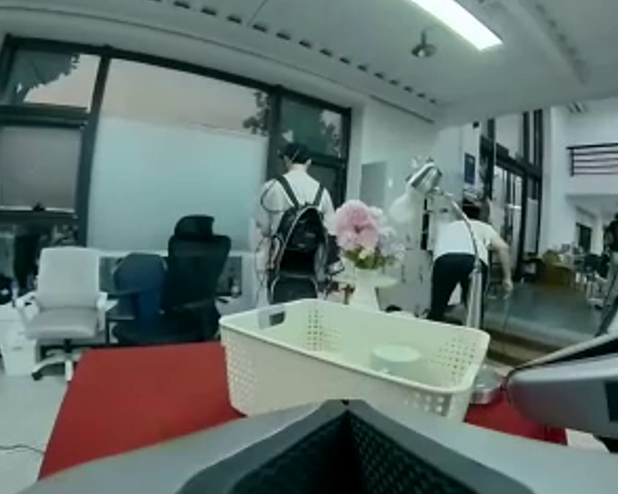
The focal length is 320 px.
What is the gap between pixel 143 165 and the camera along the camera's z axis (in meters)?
2.659

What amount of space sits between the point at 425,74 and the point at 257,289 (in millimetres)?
2851

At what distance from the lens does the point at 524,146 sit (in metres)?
4.831

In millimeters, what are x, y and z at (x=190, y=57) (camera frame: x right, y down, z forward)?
(-1123, -1740, 2634)

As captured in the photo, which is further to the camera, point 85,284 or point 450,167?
point 450,167

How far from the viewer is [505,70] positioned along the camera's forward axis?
266.2cm

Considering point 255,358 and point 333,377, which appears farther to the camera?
point 255,358

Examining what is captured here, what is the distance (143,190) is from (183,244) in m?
0.942

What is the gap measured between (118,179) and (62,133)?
644 mm

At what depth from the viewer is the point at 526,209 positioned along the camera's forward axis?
488.4 centimetres

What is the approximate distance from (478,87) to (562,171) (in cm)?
340.0

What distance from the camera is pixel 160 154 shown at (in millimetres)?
2721

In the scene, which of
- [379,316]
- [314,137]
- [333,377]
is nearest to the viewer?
[333,377]

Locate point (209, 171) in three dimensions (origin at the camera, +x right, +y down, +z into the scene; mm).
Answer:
(-953, -716, 2944)

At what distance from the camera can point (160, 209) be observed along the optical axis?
2.752m

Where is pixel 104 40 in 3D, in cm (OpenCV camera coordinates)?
(-181.0, -177.0, 225.9)

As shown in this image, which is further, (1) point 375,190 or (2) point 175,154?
(1) point 375,190

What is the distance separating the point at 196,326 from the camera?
181.7cm

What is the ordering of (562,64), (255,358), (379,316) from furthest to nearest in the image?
(562,64) > (379,316) > (255,358)

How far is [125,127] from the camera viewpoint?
8.364 feet

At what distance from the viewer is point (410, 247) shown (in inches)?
128.98

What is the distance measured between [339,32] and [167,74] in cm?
164.2

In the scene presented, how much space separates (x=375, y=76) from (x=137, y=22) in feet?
7.988
